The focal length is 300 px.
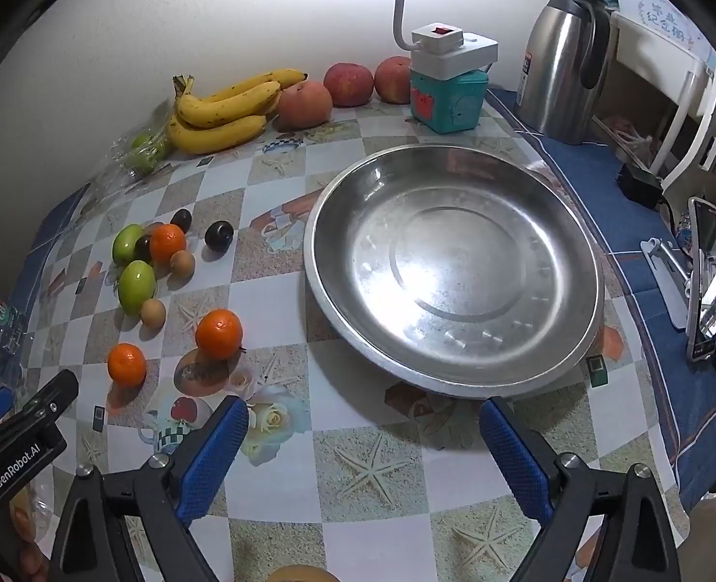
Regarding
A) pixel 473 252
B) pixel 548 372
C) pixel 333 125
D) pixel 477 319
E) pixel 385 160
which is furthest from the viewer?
pixel 333 125

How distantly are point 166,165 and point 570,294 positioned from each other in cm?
54.9

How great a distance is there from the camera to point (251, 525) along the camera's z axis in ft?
0.454

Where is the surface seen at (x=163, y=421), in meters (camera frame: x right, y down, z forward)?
(-0.153, 0.097, 0.177)

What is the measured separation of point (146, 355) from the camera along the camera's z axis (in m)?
0.209

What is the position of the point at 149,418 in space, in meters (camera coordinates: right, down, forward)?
(-0.169, 0.098, 0.178)

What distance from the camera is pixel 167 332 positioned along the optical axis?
0.218m

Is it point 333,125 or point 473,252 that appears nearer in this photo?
point 473,252

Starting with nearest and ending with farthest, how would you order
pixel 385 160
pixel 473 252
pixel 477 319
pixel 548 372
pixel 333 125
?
pixel 548 372
pixel 477 319
pixel 473 252
pixel 385 160
pixel 333 125

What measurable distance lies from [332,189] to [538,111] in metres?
0.354

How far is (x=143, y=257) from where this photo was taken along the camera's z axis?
0.842 feet

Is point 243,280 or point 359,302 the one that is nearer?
point 359,302

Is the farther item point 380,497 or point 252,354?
point 252,354

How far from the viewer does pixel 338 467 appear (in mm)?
158

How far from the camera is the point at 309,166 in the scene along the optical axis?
0.303m

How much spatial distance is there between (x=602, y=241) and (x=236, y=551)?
0.422 metres

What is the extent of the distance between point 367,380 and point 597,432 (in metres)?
0.180

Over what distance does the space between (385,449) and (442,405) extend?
0.151 feet

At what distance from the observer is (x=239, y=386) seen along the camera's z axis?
19.0cm

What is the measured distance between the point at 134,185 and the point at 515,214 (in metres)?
0.526

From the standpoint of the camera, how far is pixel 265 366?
0.645ft

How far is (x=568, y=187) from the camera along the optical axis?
0.887 feet

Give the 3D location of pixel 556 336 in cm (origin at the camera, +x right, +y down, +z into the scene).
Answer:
(14.4, 3.0, 17.8)
